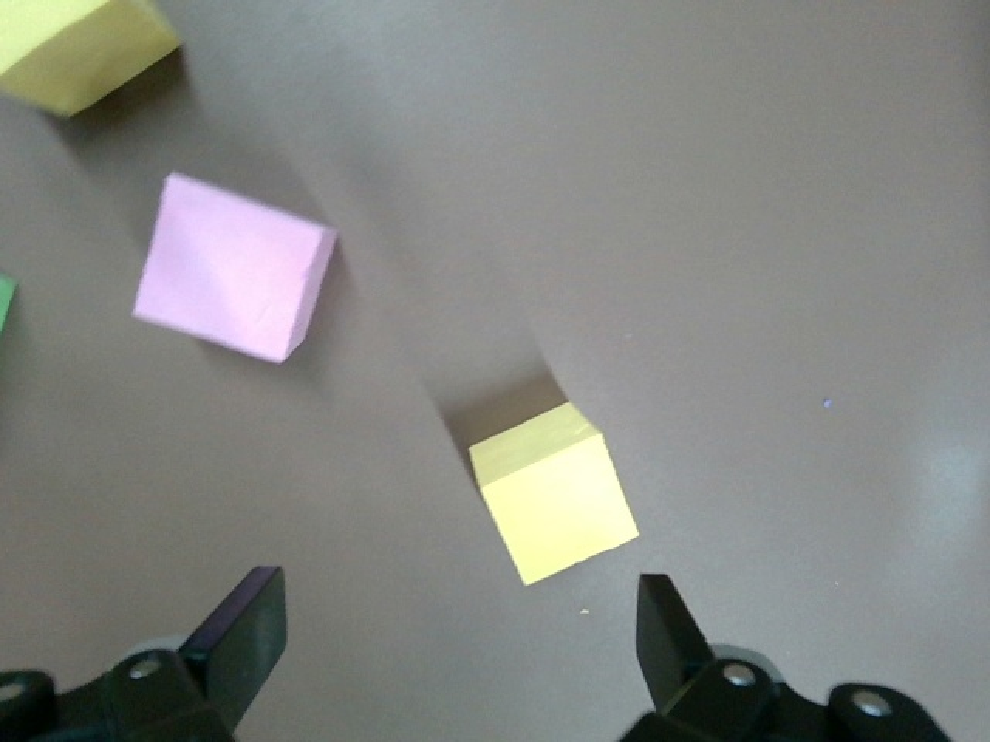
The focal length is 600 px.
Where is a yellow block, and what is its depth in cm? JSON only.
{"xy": [545, 472], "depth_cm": 28.5}
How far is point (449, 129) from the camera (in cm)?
30.1
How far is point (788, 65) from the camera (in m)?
0.317
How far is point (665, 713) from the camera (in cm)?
8.8
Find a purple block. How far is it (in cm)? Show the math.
Position in the image: (235, 266)
Opposite edges: (208, 339), (254, 201)
Size in pixels = sqrt((254 - 208)^2 + (339 - 201)^2) = 145 px
True size ≈ 6.1 cm
Distance from the camera = focal length * true size / size in pixels = 600 * 6.1 / 145 = 25.2 cm
